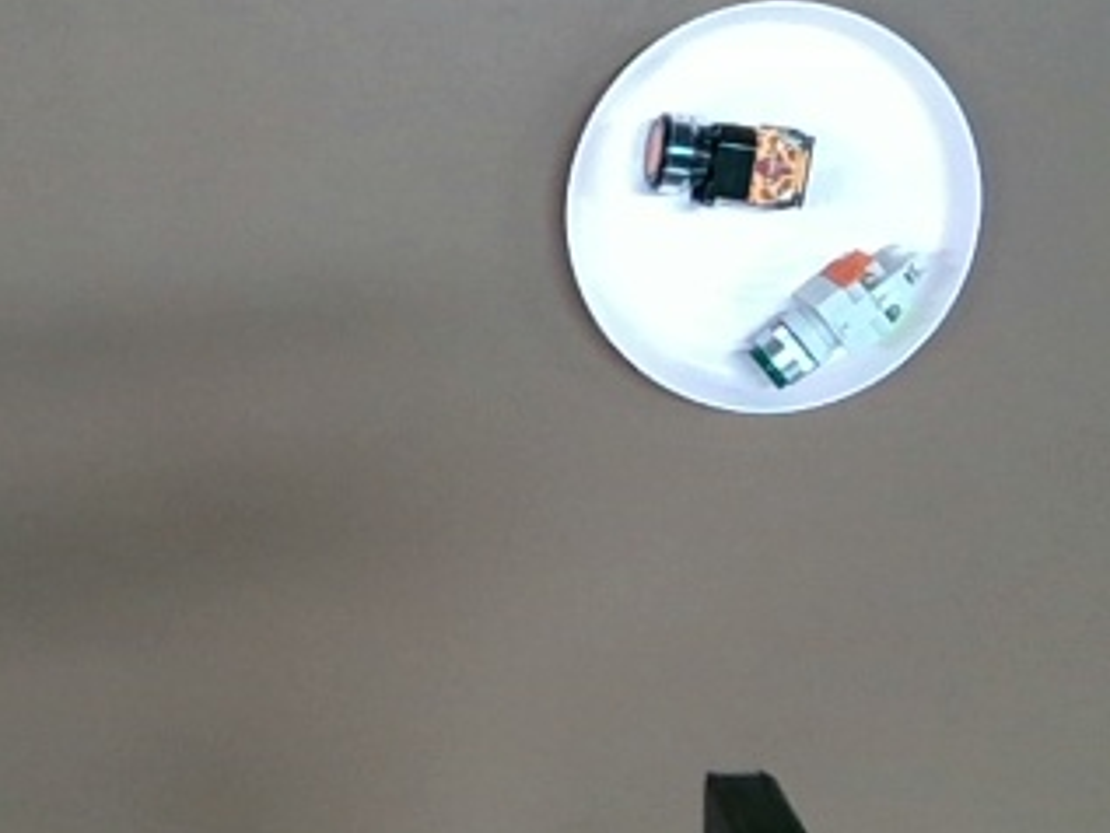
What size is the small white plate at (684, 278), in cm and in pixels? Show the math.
Real span ≈ 18.4 cm
Edges: (773, 1), (773, 411)
Span in the image = 411 − 1 = 410 px
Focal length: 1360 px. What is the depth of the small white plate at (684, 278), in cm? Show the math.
Depth = focal length × real span ÷ span in the image = 1360 × 18.4 ÷ 410 = 61.0 cm
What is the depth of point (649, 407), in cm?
63.8
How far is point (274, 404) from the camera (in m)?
0.64
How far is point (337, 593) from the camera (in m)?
0.66
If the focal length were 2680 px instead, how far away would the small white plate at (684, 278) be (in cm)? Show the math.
Depth = focal length × real span ÷ span in the image = 2680 × 18.4 ÷ 410 = 120.3 cm
